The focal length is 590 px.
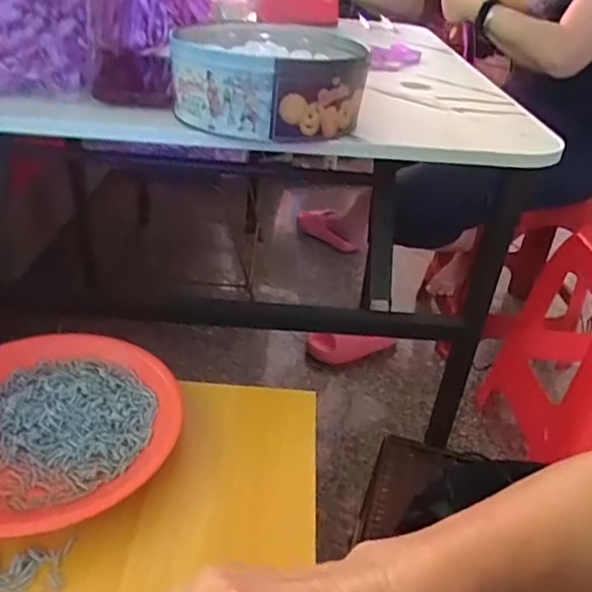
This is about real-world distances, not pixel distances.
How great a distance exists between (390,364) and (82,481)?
40.86 inches

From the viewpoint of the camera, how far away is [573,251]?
1.024 meters

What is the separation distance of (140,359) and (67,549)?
16.6 centimetres

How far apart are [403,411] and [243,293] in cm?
54.3

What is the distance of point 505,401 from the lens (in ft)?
4.246

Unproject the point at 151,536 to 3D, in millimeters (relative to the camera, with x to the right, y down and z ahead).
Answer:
(-95, 158, 386)

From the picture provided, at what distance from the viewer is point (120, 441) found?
43.9 centimetres

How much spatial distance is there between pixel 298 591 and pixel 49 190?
135.4 cm

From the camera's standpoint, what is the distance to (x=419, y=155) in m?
0.570

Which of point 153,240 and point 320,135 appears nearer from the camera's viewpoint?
point 320,135

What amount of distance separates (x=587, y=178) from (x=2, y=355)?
115.5 centimetres

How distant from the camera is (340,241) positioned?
1.727m

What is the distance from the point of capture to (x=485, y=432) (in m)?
1.223

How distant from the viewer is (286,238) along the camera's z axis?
5.918 ft

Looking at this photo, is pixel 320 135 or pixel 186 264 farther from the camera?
pixel 186 264

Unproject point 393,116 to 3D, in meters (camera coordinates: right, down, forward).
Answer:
(0.127, -0.235, 0.770)

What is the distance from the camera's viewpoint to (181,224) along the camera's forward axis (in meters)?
1.854

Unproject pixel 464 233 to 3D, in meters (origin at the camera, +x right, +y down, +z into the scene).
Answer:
(0.359, -0.134, 1.252)

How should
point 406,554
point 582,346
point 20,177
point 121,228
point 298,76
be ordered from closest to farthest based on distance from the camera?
point 406,554, point 298,76, point 582,346, point 20,177, point 121,228

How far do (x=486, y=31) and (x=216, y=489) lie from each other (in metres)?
1.039

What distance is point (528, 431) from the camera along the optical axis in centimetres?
117.3

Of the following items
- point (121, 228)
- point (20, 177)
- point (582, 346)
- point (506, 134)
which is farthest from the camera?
point (121, 228)
